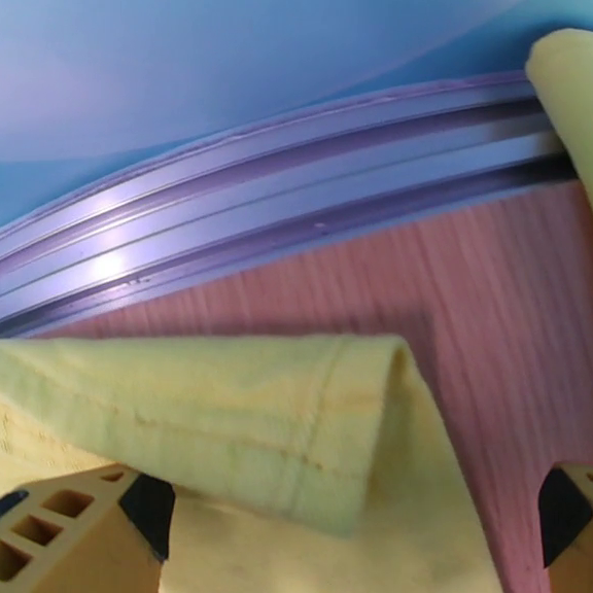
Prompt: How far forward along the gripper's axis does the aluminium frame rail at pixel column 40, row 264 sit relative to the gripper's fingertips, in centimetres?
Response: 8.5 centimetres

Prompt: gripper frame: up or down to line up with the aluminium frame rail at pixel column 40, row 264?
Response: Up

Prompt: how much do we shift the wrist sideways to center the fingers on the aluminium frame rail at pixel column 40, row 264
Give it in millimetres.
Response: 147 millimetres left

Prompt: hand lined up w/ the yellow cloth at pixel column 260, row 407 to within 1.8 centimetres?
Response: No

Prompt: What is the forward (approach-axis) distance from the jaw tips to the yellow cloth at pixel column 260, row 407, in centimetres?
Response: 1.3 centimetres

